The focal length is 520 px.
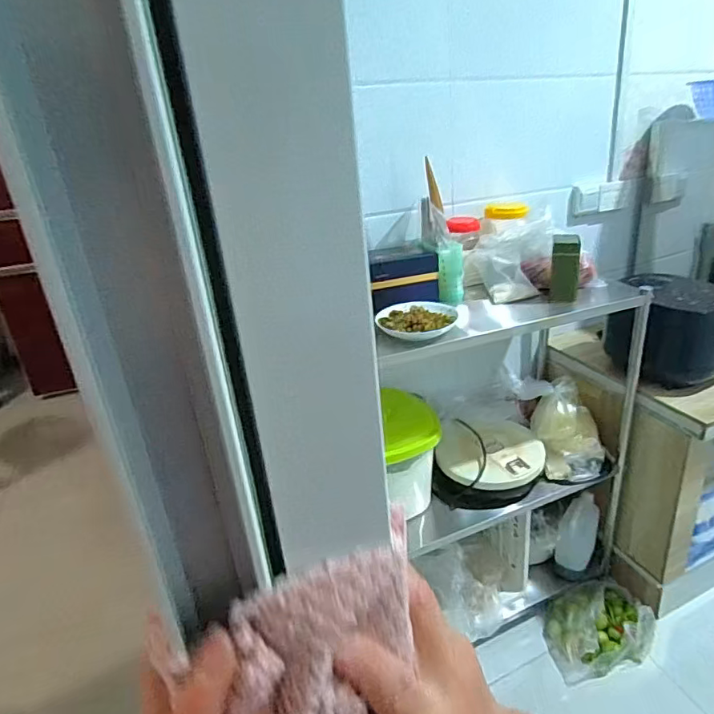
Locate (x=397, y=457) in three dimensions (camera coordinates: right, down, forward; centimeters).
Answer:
(10.1, 24.3, 125.2)

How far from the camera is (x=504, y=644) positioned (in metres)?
1.43

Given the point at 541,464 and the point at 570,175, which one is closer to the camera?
the point at 541,464

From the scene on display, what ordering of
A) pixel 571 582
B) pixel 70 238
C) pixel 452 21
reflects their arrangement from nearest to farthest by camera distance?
pixel 70 238 < pixel 452 21 < pixel 571 582

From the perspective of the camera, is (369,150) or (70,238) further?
(369,150)

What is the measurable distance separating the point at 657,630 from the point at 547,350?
0.83m

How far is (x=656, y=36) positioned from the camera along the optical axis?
64.18 inches

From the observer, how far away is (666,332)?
3.930 ft

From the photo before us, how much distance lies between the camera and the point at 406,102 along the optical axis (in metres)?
1.27

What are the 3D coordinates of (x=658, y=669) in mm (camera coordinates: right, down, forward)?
(786, 812, 1298)

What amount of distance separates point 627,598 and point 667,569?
0.15 meters

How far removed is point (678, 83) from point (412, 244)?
95.6 cm

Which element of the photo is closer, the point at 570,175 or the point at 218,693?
the point at 218,693

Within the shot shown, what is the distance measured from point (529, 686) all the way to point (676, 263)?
139.3 cm

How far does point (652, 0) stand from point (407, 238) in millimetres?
1277

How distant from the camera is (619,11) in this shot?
1.28 metres

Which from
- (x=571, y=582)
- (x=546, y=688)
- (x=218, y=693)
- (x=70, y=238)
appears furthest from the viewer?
(x=571, y=582)

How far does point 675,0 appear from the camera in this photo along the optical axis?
158.2 cm

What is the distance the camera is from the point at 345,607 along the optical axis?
0.600 ft

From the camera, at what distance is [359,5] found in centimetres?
116.0

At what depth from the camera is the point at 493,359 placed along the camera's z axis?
5.100 feet

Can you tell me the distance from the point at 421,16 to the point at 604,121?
61.4cm

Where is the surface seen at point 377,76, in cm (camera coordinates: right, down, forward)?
(5.2, -68.2, 123.9)
